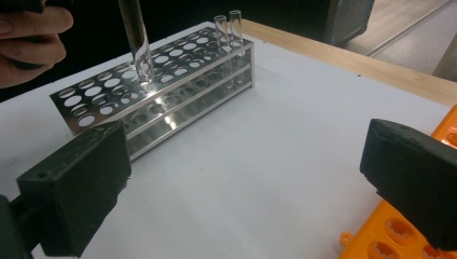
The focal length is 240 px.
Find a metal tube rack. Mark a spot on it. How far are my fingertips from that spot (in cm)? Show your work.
Where the fingertips would meet: at (246, 143), depth ≈ 11.2 cm
Metal tube rack: at (204, 73), depth ≈ 30.8 cm
Forward = object depth - fingertip depth = 30.8 - 11.2 = 19.6 cm
Right of the fingertips ≈ -4.0 cm
Down from the fingertips ≈ -7.9 cm
Total distance = √(forward² + right² + down²) = √(19.6² + (-4.0)² + (-7.9)²) = 21.5 cm
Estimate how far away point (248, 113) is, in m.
0.327
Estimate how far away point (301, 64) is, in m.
0.407
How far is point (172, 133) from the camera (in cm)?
30.2
